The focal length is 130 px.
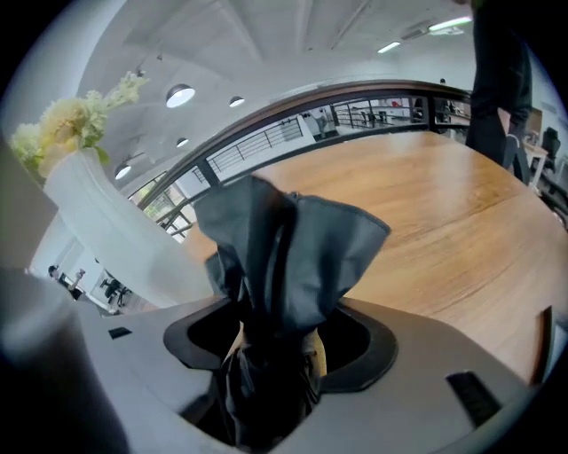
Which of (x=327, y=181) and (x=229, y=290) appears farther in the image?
(x=327, y=181)

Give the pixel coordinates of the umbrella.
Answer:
(284,258)

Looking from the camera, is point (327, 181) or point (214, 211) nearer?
point (214, 211)

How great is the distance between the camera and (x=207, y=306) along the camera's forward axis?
0.071 metres

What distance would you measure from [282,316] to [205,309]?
4.9cm

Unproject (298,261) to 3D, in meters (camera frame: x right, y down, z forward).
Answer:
(0.008, 0.019, 0.072)

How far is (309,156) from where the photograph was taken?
42.6 centimetres

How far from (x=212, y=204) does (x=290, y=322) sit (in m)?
0.090

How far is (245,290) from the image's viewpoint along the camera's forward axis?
0.078 metres

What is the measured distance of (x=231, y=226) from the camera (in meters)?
0.072

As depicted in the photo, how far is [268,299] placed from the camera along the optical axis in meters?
0.077

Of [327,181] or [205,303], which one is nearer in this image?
[205,303]

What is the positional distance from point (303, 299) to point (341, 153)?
42.0 cm

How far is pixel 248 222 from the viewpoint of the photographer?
0.070m

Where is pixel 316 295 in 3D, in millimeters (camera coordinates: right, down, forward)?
(18, 39, 70)

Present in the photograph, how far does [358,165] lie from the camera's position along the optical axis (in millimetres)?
283

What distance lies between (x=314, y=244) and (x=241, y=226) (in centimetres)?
4.0

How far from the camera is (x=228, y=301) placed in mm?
78
